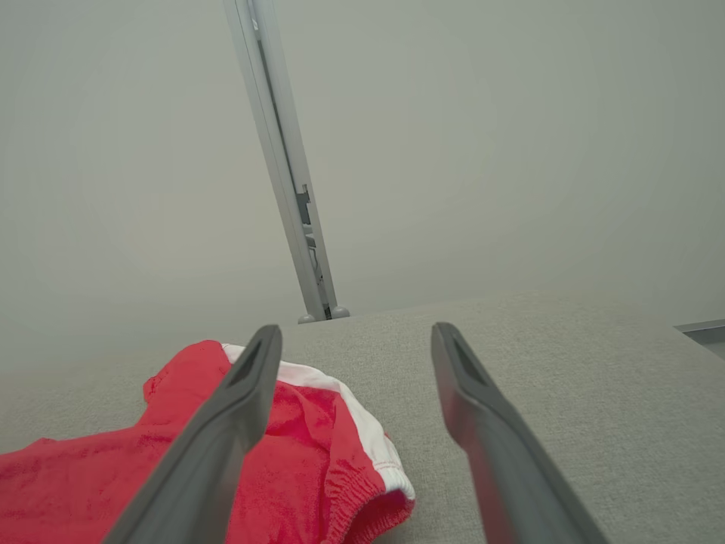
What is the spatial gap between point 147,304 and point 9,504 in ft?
1.922

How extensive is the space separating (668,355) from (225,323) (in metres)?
0.742

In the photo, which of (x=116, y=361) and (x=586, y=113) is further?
(x=586, y=113)

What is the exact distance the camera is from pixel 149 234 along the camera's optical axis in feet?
2.364

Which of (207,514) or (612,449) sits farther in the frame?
(612,449)

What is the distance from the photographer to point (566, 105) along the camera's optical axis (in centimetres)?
66.6

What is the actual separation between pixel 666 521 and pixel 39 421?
521 millimetres

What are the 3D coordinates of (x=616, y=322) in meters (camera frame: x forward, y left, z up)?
(0.395, -0.267, -0.053)

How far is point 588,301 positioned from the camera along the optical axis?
0.452 metres

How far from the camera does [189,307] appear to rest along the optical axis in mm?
784

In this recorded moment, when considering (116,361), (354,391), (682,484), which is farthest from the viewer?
(116,361)

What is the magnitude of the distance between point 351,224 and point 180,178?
335 mm

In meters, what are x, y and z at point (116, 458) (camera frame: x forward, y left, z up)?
(0.250, 0.172, -0.131)

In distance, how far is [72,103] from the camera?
2.046ft

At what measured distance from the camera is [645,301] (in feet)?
2.707

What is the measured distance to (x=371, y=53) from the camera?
0.627 meters

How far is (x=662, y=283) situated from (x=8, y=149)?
1343mm

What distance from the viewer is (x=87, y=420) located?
34.4 centimetres

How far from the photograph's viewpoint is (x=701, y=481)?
0.215 meters

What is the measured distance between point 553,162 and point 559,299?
362 millimetres

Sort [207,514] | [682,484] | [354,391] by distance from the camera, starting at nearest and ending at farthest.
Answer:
[207,514] → [682,484] → [354,391]

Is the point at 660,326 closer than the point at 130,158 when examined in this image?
Yes

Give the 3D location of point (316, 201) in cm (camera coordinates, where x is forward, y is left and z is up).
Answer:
(72.5, 9.2, 13.7)
